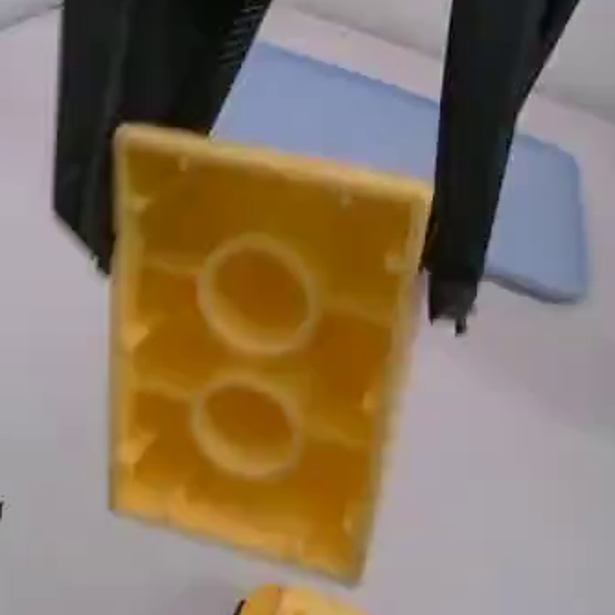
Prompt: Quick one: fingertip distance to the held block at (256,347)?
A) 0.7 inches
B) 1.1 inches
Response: B

